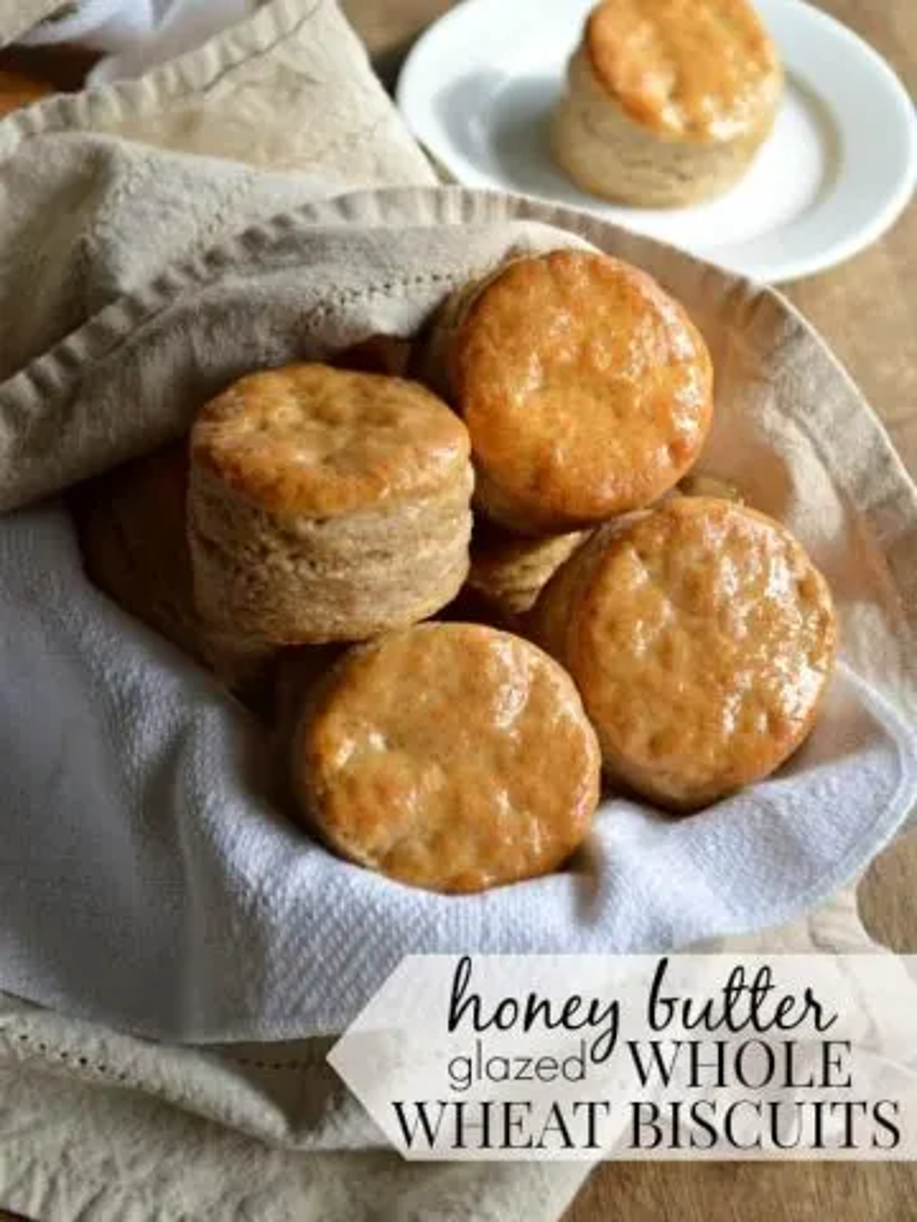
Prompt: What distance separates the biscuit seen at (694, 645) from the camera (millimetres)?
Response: 523 mm

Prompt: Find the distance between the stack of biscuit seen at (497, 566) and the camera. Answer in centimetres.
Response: 54.6 cm

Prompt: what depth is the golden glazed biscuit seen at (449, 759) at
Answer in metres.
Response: 0.500 m

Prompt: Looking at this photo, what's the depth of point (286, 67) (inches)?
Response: 26.4 in

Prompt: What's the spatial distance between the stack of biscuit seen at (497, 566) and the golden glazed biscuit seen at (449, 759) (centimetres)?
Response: 6.2 cm

